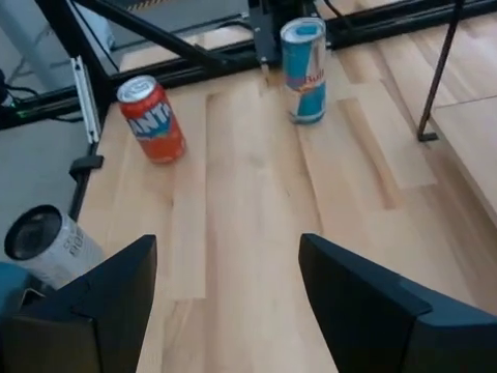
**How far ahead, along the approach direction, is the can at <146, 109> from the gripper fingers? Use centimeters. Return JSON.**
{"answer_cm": 34.7}

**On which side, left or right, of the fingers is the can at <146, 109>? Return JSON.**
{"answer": "left"}

